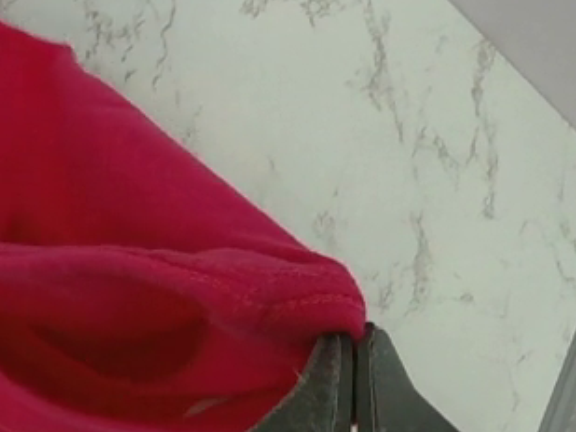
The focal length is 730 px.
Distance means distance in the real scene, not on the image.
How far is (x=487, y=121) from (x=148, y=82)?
27.4cm

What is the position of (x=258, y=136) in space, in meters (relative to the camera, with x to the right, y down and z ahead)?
(-0.018, -0.052, 0.485)

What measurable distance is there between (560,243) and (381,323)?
19.5cm

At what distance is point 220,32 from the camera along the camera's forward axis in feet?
1.590

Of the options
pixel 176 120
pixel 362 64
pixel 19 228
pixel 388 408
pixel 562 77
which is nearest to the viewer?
pixel 388 408

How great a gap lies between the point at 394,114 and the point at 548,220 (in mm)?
170

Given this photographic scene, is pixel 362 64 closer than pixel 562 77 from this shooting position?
Yes

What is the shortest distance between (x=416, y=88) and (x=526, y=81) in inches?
4.74

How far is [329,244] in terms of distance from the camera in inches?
19.52

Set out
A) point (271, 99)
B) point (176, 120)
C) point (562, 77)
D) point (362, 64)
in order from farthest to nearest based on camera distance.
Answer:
point (562, 77)
point (362, 64)
point (271, 99)
point (176, 120)

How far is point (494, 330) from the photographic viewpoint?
54.8 centimetres

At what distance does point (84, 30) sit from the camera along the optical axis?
17.55 inches

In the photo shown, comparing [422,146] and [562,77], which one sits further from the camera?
[562,77]

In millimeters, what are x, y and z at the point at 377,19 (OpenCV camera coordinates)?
(68, -146, 545)

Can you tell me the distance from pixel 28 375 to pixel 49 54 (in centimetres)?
22.6

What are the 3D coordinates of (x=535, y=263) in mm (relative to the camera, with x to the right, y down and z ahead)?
(203, 39, 579)

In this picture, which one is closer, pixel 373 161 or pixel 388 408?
pixel 388 408

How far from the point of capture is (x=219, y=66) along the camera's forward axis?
48.1cm

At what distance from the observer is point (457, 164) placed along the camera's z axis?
0.558 m

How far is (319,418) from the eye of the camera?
95mm

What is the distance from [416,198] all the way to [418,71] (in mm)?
100

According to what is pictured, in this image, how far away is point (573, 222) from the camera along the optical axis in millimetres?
606

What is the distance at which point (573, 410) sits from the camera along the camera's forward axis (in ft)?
2.019
